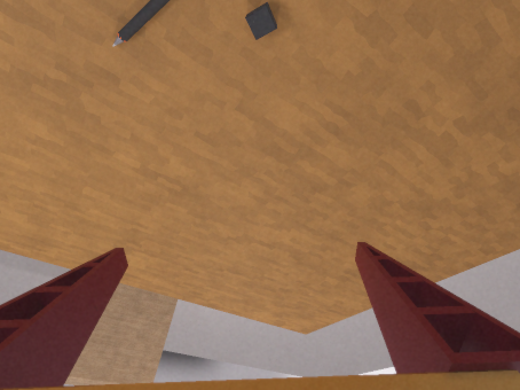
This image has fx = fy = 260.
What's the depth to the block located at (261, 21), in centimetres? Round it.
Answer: 23 cm
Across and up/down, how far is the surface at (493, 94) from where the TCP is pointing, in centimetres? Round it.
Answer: 27 cm to the right, 4 cm up
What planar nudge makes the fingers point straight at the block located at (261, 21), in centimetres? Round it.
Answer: 1 cm to the right, 11 cm up
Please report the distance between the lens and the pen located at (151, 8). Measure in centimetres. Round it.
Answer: 23 cm
